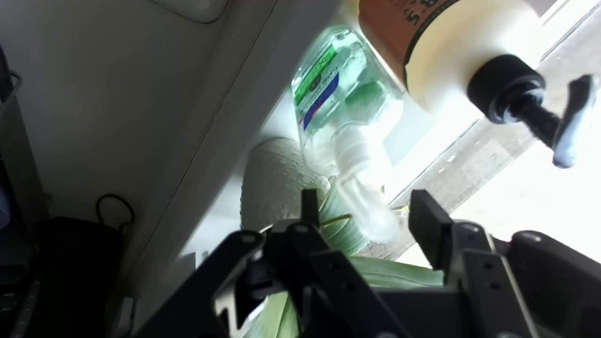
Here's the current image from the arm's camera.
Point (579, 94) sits 0.117 metres from the camera.
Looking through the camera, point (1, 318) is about 0.531 metres away.
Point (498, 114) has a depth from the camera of 0.162 metres.
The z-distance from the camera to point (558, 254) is 0.108 metres.
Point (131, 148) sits 0.611 metres from the camera.
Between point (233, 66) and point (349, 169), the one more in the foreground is point (349, 169).
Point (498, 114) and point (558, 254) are 0.076 metres apart.
